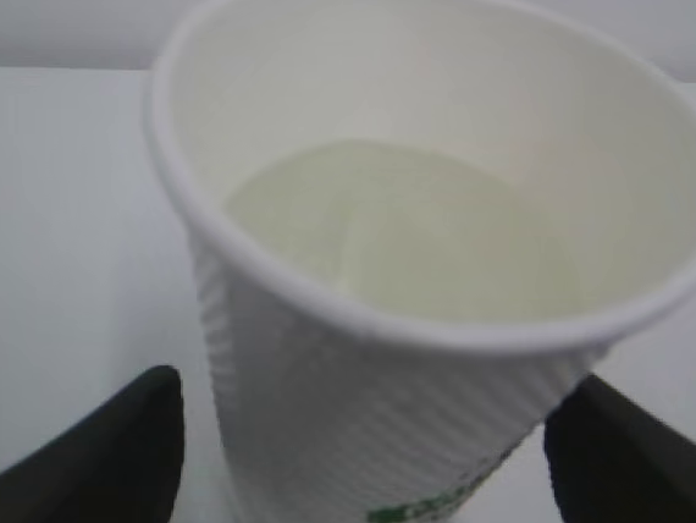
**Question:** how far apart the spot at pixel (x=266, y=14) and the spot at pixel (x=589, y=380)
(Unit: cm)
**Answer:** approximately 8.5 cm

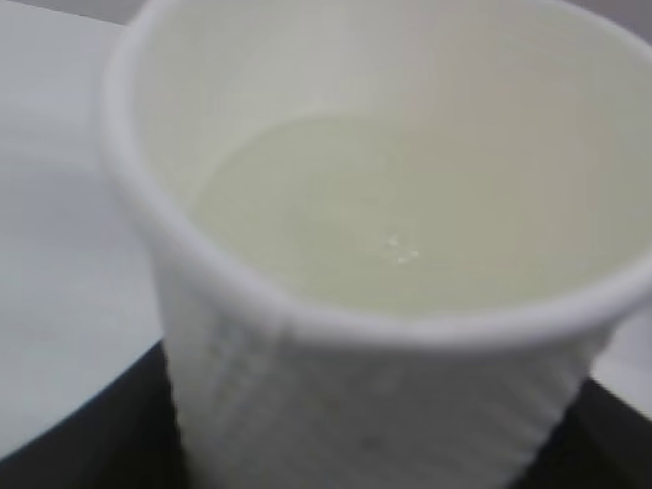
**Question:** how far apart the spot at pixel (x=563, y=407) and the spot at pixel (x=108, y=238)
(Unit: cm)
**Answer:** approximately 25.3 cm

